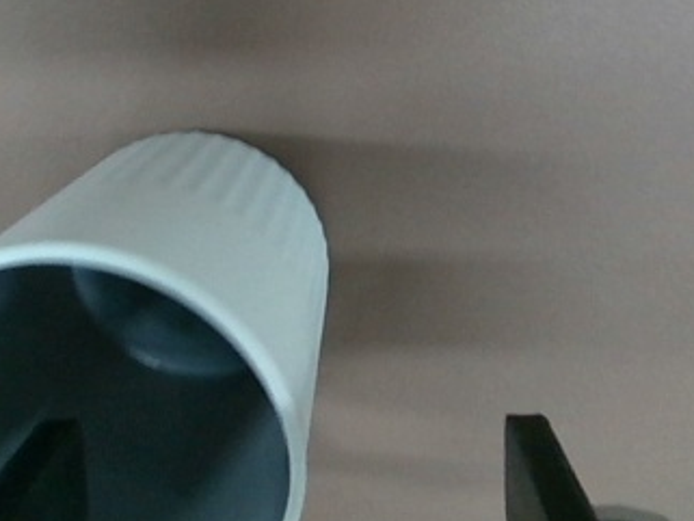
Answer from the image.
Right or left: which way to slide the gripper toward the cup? Left.
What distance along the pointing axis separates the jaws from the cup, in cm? 7.5 cm.
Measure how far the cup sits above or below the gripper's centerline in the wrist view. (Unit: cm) 0.3 cm up.
